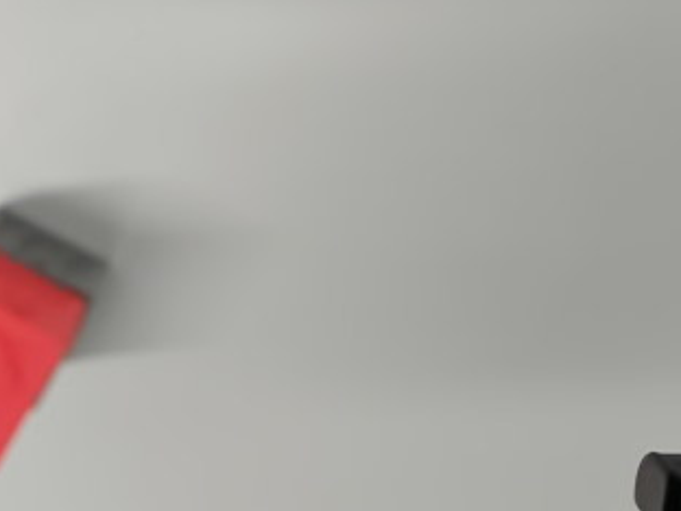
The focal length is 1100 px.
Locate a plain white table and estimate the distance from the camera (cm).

<485, 97>, 47 centimeters

